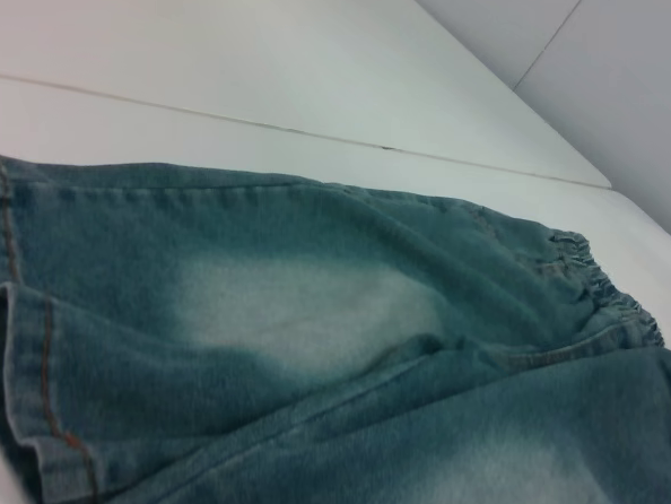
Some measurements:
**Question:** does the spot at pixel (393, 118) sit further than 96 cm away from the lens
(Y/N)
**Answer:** N

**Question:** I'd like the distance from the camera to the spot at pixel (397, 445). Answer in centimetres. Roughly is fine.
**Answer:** 29 cm

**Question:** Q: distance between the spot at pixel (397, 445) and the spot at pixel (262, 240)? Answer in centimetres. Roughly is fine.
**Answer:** 14 cm

